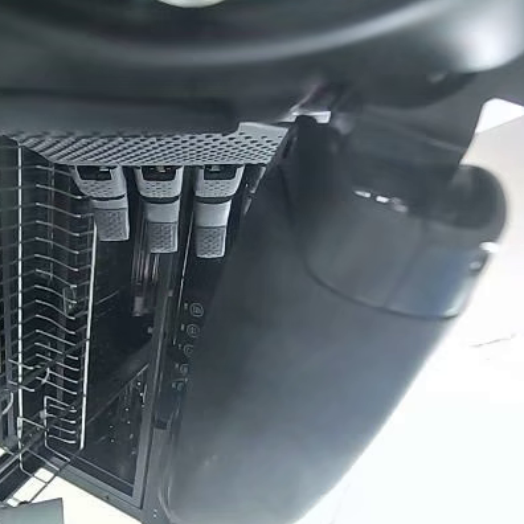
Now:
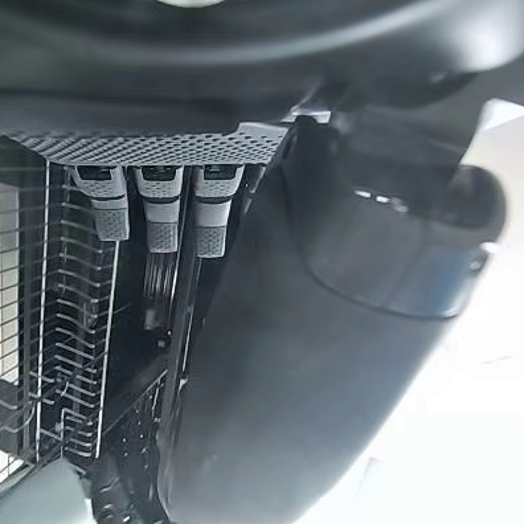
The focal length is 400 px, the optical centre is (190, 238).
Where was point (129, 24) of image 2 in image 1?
on the gripper
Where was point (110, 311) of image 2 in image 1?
[91, 296]
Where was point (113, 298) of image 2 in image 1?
[93, 283]
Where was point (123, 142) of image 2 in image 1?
on the gripper
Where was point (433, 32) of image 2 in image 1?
on the gripper
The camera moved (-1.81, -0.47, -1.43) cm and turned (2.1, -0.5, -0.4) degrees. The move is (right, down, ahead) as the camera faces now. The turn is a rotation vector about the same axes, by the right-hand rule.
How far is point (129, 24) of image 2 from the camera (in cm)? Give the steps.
Same point in image 1: it moves with the camera, so can't triangulate
Depth ≈ 5.3 cm
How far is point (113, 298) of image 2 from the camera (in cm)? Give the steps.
Same point in image 1: (93, 283)
Lens distortion: small
Without the rotation = (93, 283) rotated by (-2.1, 0.5, 0.4) degrees = (96, 297)
Disparity in x = 96 - 113 = -17 px
Pixels from centre = 96 - 190 = -94 px
Depth = (focal length × move right - pixels from centre × move ahead) / disparity = (400 × (-1.81) - (-94) × (-1.43)) / (-17) = (-724 - 134.42) / (-17) = -858.42 / (-17) = 50.5 cm
